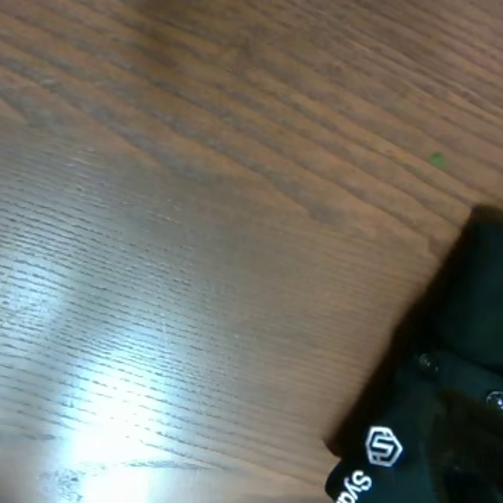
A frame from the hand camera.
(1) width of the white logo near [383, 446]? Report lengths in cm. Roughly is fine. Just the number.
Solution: 2
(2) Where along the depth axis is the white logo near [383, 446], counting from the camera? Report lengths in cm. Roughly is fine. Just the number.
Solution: 27
